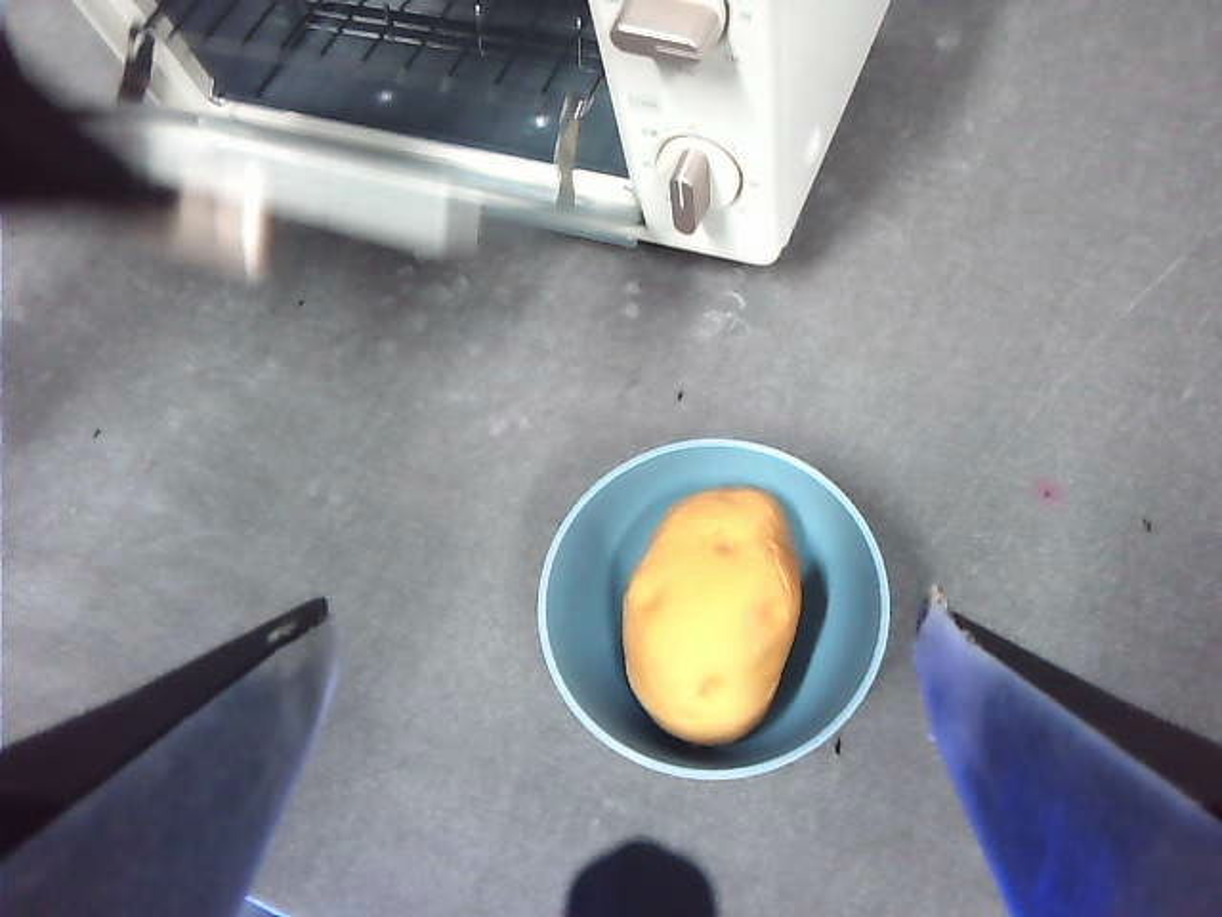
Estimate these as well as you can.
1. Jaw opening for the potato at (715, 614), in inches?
Measured across, the potato at (715, 614) comes to 2.4in.
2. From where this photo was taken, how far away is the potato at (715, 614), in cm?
The potato at (715, 614) lies at roughly 29.0cm from the camera.
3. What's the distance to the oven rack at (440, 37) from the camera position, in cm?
The oven rack at (440, 37) lies at roughly 49.0cm from the camera.
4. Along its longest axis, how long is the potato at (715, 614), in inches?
The length of the potato at (715, 614) is about 3.6in.
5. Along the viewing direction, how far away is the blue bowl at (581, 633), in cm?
Along the camera's viewing axis, the blue bowl at (581, 633) is 32.0cm out.
